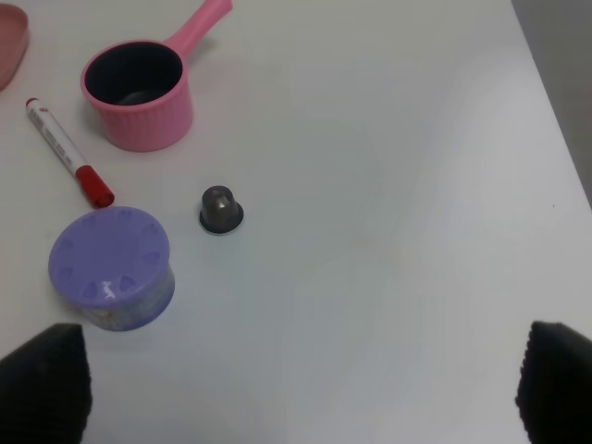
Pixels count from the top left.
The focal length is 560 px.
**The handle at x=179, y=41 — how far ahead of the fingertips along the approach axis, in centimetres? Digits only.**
42.4

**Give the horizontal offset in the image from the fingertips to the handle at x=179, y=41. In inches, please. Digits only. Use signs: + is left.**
3.7

